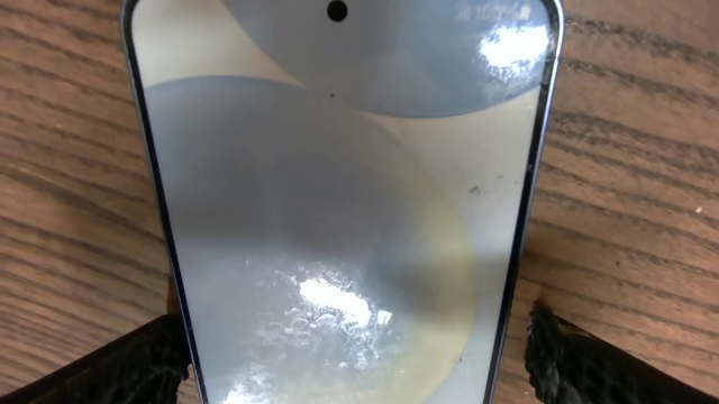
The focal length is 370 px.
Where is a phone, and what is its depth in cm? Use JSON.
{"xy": [343, 113], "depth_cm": 7.2}
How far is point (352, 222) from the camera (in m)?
0.080
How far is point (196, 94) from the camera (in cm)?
7.2
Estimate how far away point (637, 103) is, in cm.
7.3
